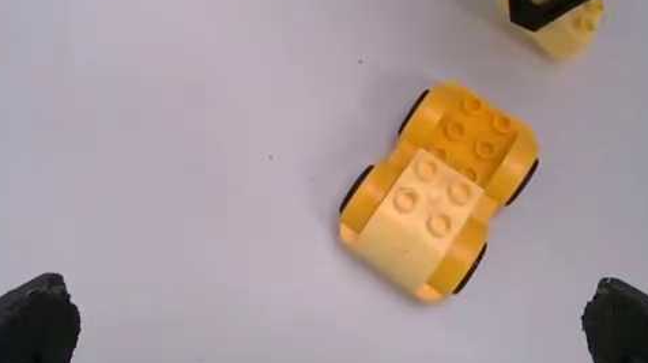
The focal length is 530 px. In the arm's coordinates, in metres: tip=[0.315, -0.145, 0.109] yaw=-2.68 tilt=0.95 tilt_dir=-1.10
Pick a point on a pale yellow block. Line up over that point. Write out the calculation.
Pale yellow block: at (403, 242)
Spot straight below the gripper: (333, 359)
Gap right in the image ~ 0.028 m
Gap up in the image ~ 0.040 m
Image right, in the arm's axes = (cos(yaw), sin(yaw)) = (cos(-2.68), sin(-2.68)) = (-0.895, -0.445)
Image up, in the arm's axes = (-sin(yaw), cos(yaw)) = (0.445, -0.895)
Move = gap right * image right + gap up * image up = 0.028 * (-0.895, -0.445) + 0.040 * (0.445, -0.895) = (-0.007, -0.048) m
Goal = tip + move = (0.315, -0.145) + (-0.007, -0.048) = (0.308, -0.193) m
Distance to move = sqrt((-0.007)**2 + (-0.048)**2) = 0.049 m
Lined up already (within 0.02 m)? 0.049 >= 0.02, so no
